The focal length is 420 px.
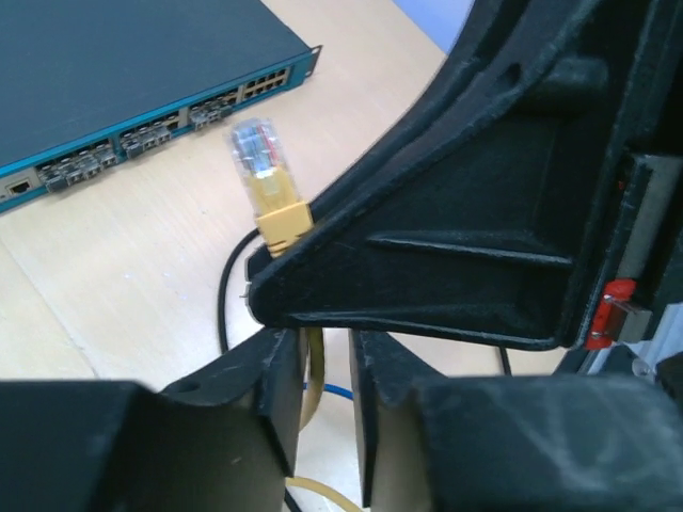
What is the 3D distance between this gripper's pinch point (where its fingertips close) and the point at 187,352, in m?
0.206

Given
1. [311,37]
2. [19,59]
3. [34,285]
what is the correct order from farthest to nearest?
[311,37]
[19,59]
[34,285]

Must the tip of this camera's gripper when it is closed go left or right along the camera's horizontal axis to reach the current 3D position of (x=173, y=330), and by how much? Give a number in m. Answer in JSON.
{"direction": "left", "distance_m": 0.125}

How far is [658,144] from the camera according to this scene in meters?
0.088

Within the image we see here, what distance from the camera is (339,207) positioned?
0.334 feet

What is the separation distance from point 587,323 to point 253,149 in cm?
8.9

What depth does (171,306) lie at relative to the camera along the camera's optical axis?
1.063 feet

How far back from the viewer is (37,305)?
293 mm

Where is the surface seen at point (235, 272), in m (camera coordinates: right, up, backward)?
(-0.093, -0.009, -0.355)

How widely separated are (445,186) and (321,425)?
272 mm

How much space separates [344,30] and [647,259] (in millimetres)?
563

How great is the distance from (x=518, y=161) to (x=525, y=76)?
20 millimetres

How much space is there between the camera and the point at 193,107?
0.381m

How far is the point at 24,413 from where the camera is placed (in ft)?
0.105

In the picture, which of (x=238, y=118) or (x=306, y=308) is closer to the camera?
(x=306, y=308)

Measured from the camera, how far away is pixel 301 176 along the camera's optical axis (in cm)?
42.5

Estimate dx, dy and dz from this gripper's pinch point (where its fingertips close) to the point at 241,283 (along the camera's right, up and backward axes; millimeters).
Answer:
(-81, -2, -203)

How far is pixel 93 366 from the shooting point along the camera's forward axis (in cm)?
28.8

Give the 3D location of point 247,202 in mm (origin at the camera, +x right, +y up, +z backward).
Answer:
(-91, 56, -390)

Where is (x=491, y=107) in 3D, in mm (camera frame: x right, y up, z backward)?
(30, 32, -86)

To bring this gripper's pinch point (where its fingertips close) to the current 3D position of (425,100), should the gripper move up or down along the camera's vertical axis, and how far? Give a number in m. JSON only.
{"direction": "up", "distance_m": 0.060}

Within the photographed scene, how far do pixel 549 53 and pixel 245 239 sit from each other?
0.315m

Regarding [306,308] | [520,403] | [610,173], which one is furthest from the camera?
[306,308]

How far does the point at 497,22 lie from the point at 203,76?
1.124 ft

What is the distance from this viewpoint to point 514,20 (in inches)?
3.95

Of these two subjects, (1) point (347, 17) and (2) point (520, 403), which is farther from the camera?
(1) point (347, 17)

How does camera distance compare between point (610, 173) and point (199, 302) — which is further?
point (199, 302)
